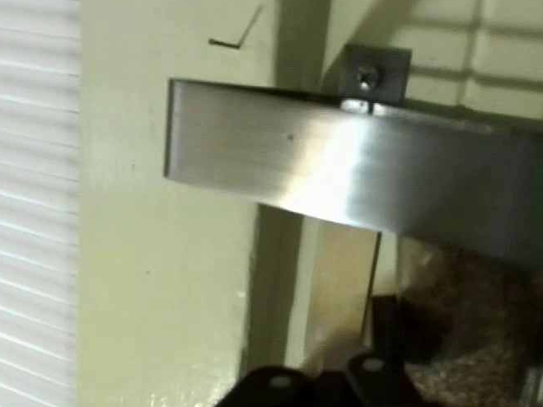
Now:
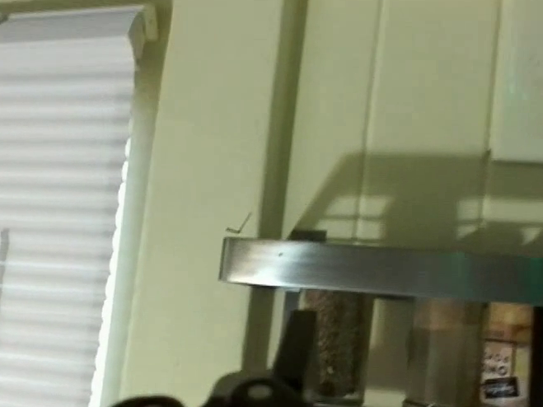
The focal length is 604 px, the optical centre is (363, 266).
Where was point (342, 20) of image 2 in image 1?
out of view
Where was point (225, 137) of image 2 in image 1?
out of view
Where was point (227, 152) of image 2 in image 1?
out of view
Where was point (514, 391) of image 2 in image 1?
out of view
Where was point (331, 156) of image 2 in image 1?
out of view
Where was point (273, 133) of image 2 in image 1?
out of view
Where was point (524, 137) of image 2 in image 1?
out of view
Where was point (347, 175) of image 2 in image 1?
out of view
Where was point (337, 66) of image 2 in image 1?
out of view
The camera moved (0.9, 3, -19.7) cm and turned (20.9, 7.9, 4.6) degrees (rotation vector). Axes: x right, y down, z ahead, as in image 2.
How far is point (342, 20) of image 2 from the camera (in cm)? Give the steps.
Match in image 1: out of view, so can't triangulate
Depth by eye ≈ 43.1 cm
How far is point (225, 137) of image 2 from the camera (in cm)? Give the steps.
Match in image 1: out of view, so can't triangulate
Depth by eye ≈ 42.2 cm
